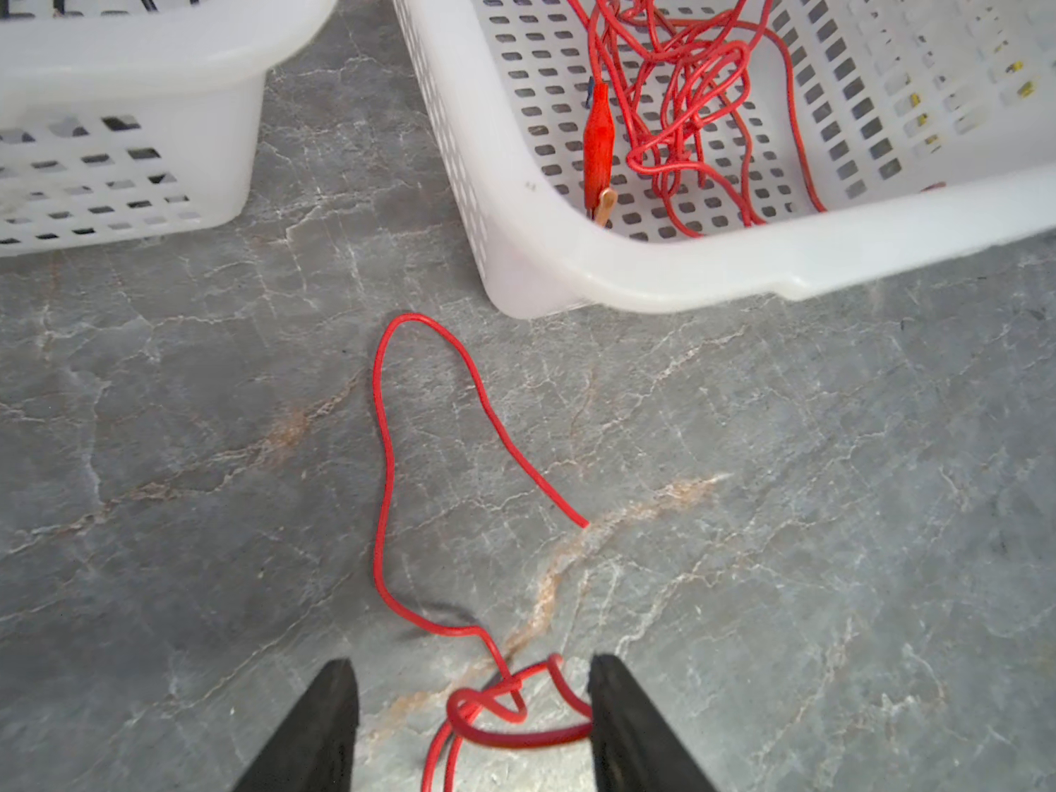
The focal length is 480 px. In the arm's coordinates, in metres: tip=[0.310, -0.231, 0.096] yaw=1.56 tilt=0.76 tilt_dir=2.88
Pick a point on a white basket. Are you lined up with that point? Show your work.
White basket: pixel (805, 257)
Spot straight below the gripper: (408, 632)
Gap right in the image ≈ 0.071 m
Gap up in the image ≈ 0.082 m
Image right, in the arm's axes = (cos(yaw), sin(yaw)) = (cos(1.56), sin(1.56)) = (0.011, 1.000)
Image up, in the arm's axes = (-sin(yaw), cos(yaw)) = (-1.000, 0.011)
Move = gap right · image right + gap up · image up = 0.071 · (0.011, 1.000) + 0.082 · (-1.000, 0.011) = (-0.081, 0.072) m
Goal = tip + move = (0.310, -0.231) + (-0.081, 0.072) = (0.229, -0.159) m
Distance to move = √((-0.081)² + 0.072²) = 0.108 m
Lined up (within 0.02 m)? 0.108 ≥ 0.02, so no
